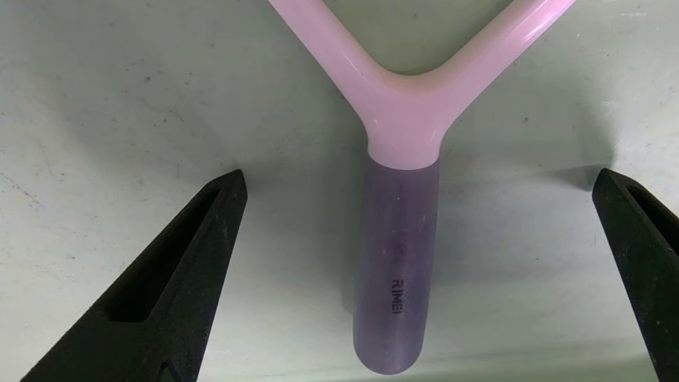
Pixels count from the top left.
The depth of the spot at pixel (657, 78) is 9.9cm.
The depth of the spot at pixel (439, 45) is 9.9cm.
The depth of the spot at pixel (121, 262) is 15.2cm.
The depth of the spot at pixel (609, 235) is 10.2cm.
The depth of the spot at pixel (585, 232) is 13.0cm.
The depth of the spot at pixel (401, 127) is 9.9cm.
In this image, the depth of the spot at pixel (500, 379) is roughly 18.1cm.
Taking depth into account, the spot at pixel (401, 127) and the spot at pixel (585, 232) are 7.4cm apart.
